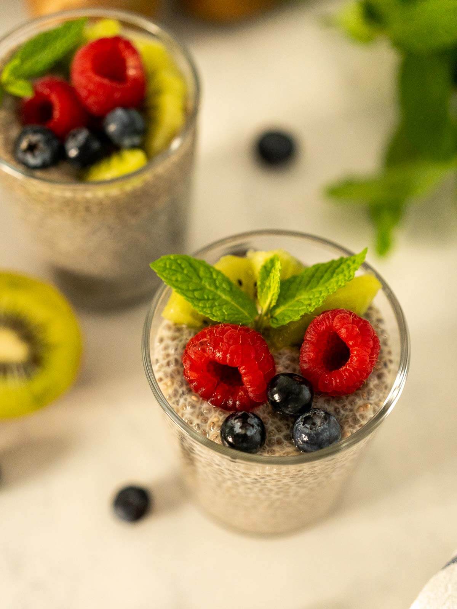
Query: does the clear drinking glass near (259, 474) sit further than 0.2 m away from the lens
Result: yes
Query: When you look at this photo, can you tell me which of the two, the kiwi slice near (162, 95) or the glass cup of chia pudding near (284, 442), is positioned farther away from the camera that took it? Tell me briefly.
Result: That's the kiwi slice.
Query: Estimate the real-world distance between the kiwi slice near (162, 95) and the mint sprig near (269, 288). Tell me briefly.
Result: roughly 0.089 m
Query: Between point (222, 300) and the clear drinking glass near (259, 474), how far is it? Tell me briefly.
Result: Approximately 0.047 m.
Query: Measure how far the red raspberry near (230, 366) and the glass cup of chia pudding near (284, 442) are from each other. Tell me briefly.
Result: Roughly 0.025 m.
